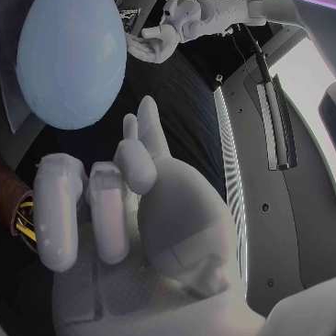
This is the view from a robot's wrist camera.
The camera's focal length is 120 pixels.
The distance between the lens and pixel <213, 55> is 2.13 metres.
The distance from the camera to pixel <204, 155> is 1.50 metres.
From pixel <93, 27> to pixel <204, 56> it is 2.92 metres.
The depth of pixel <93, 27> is 0.08 metres.
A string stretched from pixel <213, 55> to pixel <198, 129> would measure 1.73 metres.
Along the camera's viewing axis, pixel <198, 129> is 1.59 metres out.
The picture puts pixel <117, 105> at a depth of 0.85 metres.
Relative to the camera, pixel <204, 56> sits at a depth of 2.18 metres.
